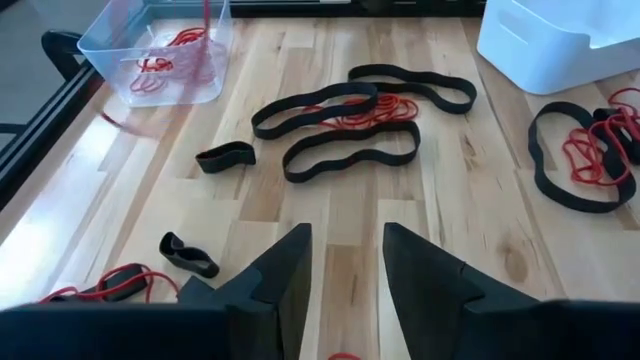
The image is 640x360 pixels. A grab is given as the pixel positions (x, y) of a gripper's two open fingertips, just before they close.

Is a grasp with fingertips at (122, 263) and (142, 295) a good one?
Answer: Yes

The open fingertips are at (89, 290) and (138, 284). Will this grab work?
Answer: No

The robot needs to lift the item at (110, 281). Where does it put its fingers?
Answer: [[130, 256], [130, 309]]

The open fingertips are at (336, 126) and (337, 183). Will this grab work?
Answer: Yes

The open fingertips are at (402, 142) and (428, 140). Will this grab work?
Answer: Yes

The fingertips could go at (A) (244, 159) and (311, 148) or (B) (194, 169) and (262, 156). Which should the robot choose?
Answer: B

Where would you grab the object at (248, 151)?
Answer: [[223, 141], [233, 180]]

